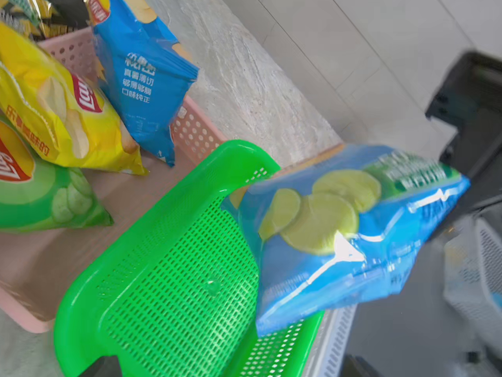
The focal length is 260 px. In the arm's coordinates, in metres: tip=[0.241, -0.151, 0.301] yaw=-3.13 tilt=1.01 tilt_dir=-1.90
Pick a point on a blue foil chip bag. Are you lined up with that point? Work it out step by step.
Blue foil chip bag: at (337, 222)
Spot straight below the gripper: (124, 353)
Offset right in the picture ≈ 0.055 m
Offset up in the picture ≈ 0.057 m
Picture right, in the arm's axes = (cos(yaw), sin(yaw)) = (cos(-3.13), sin(-3.13)) = (-1.000, -0.012)
Picture up, in the arm's axes = (-sin(yaw), cos(yaw)) = (0.012, -1.000)
Move = offset right × picture right + offset up × picture up = 0.055 × (-1.000, -0.012) + 0.057 × (0.012, -1.000) = (-0.054, -0.058) m
New position = tip + move = (0.241, -0.151) + (-0.054, -0.058) = (0.187, -0.209) m
Length of the move = √((-0.054)² + (-0.058)²) = 0.079 m
Lined up (within 0.02 m)? 0.079 ≥ 0.02, so no
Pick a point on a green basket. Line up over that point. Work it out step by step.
Green basket: at (160, 304)
Spot straight below the gripper: (124, 353)
Offset right in the picture ≈ 0.037 m
Offset up in the picture ≈ 0.056 m
Picture right, in the arm's axes = (cos(yaw), sin(yaw)) = (cos(-3.13), sin(-3.13)) = (-1.000, -0.012)
Picture up, in the arm's axes = (-sin(yaw), cos(yaw)) = (0.012, -1.000)
Move = offset right × picture right + offset up × picture up = 0.037 × (-1.000, -0.012) + 0.056 × (0.012, -1.000) = (-0.036, -0.056) m
New position = tip + move = (0.241, -0.151) + (-0.036, -0.056) = (0.205, -0.207) m
Length of the move = √((-0.036)² + (-0.056)²) = 0.067 m
Already lined up (within 0.02 m)? 0.067 ≥ 0.02, so no
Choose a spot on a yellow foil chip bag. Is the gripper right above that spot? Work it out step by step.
Yellow foil chip bag: at (61, 113)
Spot straight below the gripper: (124, 353)
Offset right in the picture ≈ -0.107 m
Offset up in the picture ≈ 0.186 m
Picture right, in the arm's axes = (cos(yaw), sin(yaw)) = (cos(-3.13), sin(-3.13)) = (-1.000, -0.012)
Picture up, in the arm's axes = (-sin(yaw), cos(yaw)) = (0.012, -1.000)
Move = offset right × picture right + offset up × picture up = -0.107 × (-1.000, -0.012) + 0.186 × (0.012, -1.000) = (0.109, -0.185) m
New position = tip + move = (0.241, -0.151) + (0.109, -0.185) = (0.350, -0.336) m
Length of the move = √(0.109² + (-0.185)²) = 0.215 m
Lined up (within 0.02 m)? 0.215 ≥ 0.02, so no
